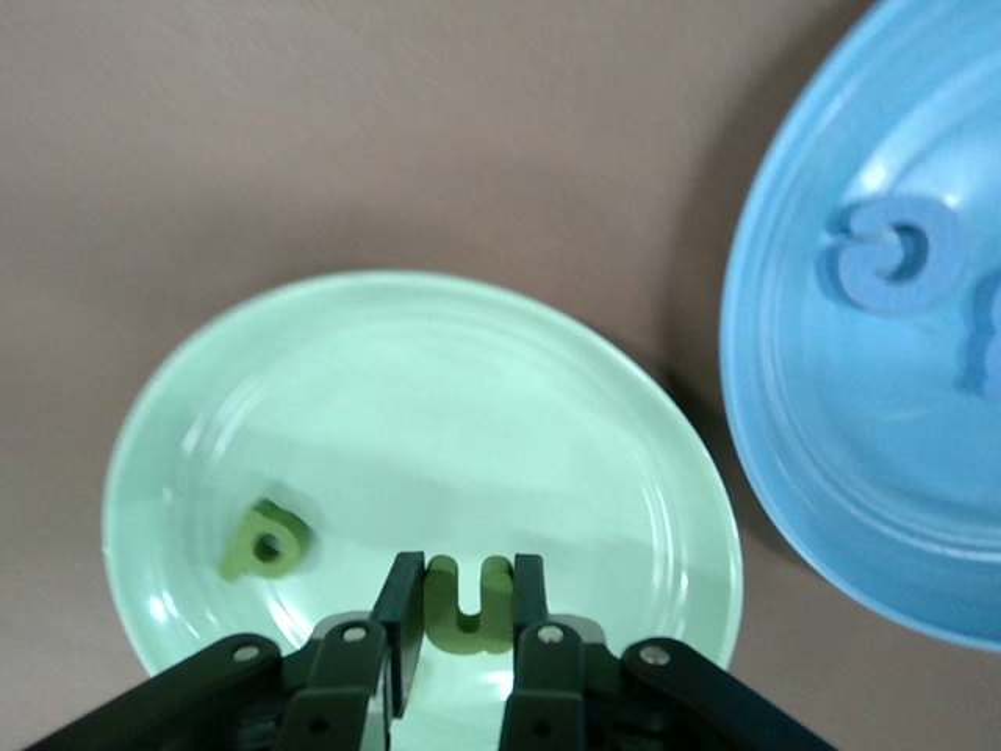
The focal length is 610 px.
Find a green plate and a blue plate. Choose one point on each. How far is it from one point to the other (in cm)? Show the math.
Green plate: pixel (412, 410), depth ≈ 19.3 cm
Blue plate: pixel (861, 348), depth ≈ 17.5 cm
Difference across the image ≈ 13.5 cm
Depth difference = 19.3 − 17.5 = 1.8 cm
Total distance = √(difference across the image² + depth difference²) = √(13.5² + 1.8²) = 13.6 cm
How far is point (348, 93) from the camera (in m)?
0.173
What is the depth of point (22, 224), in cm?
19.2
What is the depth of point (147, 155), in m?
0.183
